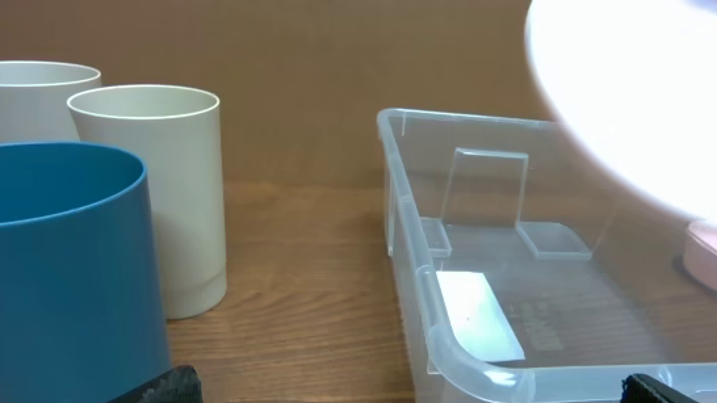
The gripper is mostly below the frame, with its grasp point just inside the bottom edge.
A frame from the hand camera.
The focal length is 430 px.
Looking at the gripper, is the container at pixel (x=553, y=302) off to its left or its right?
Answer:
Right, as far as I can tell.
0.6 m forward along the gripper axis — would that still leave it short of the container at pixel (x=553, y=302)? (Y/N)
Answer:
N
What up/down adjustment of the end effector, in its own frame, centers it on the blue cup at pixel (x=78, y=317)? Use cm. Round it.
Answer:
In the end effector's frame, the vertical correction needed to align with the blue cup at pixel (x=78, y=317) is 4 cm down.
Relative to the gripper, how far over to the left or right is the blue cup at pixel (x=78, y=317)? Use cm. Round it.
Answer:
Close to 15 cm left.
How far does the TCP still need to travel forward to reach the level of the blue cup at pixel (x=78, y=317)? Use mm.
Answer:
The blue cup at pixel (x=78, y=317) is 82 mm ahead.
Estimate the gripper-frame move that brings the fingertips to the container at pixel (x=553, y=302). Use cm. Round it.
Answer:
The TCP reaches the container at pixel (x=553, y=302) after a tool-frame translation of 13 cm right, 17 cm down and 27 cm forward.
